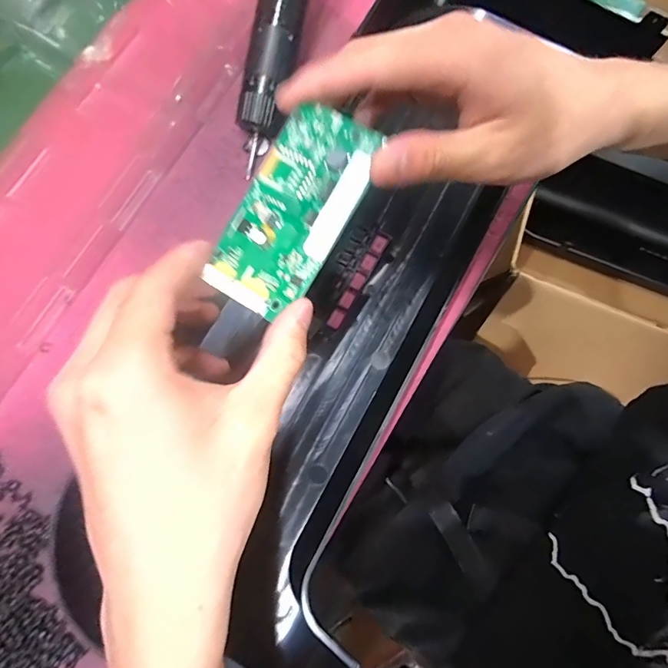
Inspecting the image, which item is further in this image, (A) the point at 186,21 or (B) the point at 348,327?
(A) the point at 186,21

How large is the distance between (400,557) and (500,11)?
47.6 centimetres

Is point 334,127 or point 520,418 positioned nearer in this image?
point 334,127

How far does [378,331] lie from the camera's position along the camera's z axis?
29.4cm

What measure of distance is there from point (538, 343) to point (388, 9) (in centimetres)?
44.0

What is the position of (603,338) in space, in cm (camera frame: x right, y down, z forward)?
(34.6, 0.6, 57.1)

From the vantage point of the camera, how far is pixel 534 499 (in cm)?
40.9

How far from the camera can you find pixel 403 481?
48.2 cm

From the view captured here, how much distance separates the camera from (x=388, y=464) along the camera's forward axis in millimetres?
532

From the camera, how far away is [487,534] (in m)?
0.40

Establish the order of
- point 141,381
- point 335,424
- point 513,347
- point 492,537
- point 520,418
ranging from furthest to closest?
point 513,347, point 520,418, point 492,537, point 335,424, point 141,381

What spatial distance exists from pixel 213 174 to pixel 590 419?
410 mm

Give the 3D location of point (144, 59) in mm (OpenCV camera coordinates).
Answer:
(-143, -207, 335)

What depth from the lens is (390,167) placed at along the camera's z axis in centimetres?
18.7

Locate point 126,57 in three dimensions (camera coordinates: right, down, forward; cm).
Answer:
(-15.7, -20.8, 33.4)

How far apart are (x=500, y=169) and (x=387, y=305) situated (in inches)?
4.74

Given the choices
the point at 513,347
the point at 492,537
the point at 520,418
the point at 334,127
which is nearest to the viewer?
the point at 334,127

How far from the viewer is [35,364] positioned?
286 mm

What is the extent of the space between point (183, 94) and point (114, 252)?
0.13 meters

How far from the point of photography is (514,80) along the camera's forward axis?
181 millimetres

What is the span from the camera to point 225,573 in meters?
0.15

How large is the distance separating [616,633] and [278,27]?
1.452 feet
